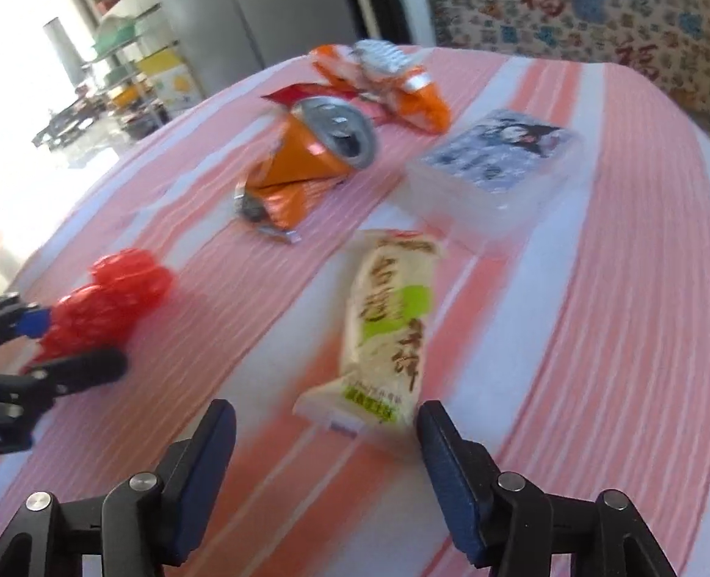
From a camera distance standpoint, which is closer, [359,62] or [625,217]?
[625,217]

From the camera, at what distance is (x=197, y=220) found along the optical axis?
0.241 m

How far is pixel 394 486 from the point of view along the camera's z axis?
11.1 cm

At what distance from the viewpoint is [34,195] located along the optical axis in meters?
2.992

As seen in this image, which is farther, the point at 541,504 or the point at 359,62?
the point at 359,62

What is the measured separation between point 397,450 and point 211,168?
0.268 m

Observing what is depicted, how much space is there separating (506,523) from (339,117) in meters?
0.193

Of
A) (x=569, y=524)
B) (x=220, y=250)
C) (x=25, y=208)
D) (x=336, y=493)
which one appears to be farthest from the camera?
(x=25, y=208)

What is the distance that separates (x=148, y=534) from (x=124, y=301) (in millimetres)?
148

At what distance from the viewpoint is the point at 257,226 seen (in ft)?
0.704

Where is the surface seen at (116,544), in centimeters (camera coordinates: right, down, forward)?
(-4.3, 4.7, 4.8)

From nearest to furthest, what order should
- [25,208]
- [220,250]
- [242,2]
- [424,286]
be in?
[424,286] < [220,250] < [242,2] < [25,208]

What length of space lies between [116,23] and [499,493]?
94.64 inches

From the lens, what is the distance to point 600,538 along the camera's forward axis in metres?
0.053

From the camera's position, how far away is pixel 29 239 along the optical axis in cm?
244.2

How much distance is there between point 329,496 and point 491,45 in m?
1.027

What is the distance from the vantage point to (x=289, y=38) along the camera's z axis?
3.336ft

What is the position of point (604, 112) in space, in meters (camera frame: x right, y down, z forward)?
(0.191, -0.135, 0.218)

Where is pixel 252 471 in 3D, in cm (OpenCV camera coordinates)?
(-3.7, 6.7, 12.3)

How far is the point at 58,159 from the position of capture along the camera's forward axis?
3213mm

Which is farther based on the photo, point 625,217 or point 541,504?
point 625,217

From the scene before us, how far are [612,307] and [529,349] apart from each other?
0.043m

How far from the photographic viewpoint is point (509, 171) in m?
0.153
